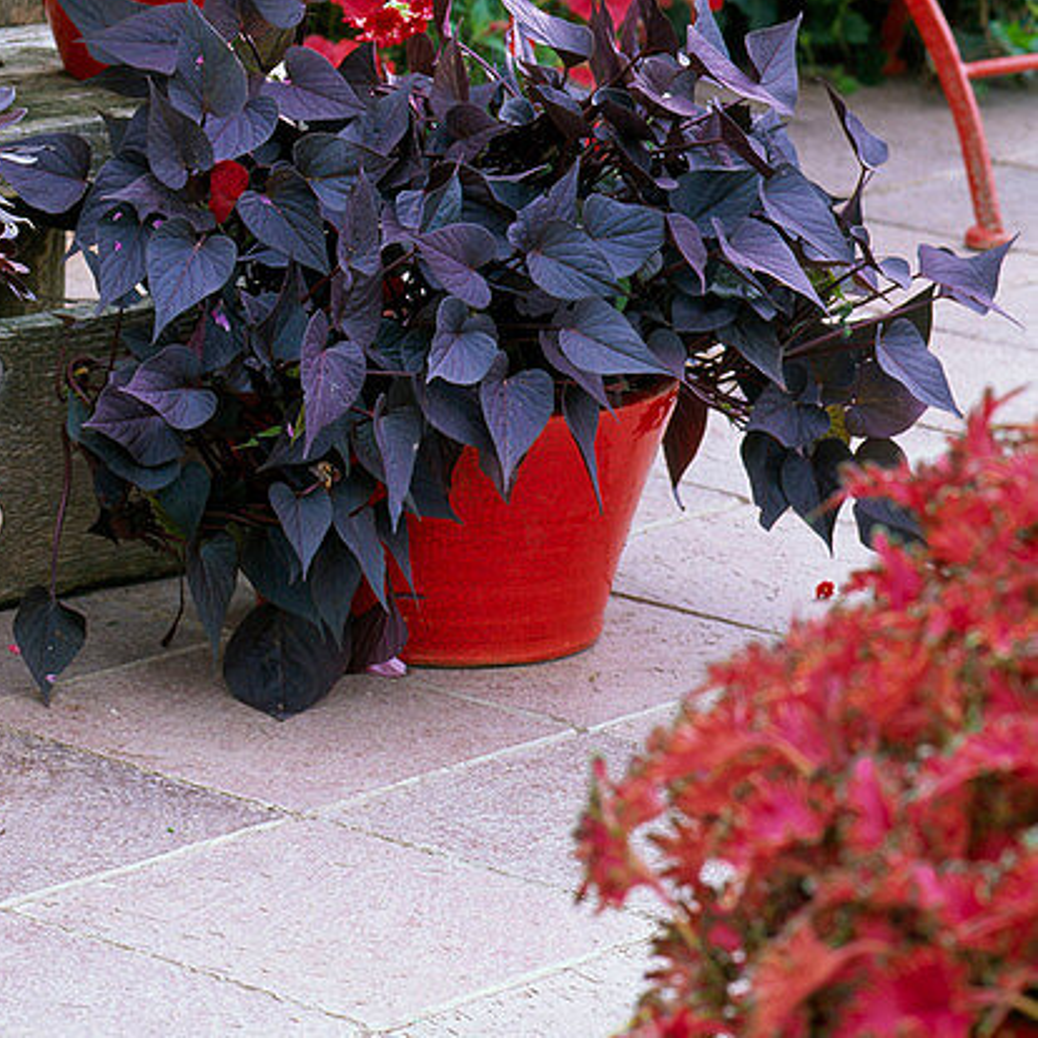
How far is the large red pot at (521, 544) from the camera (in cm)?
582.8
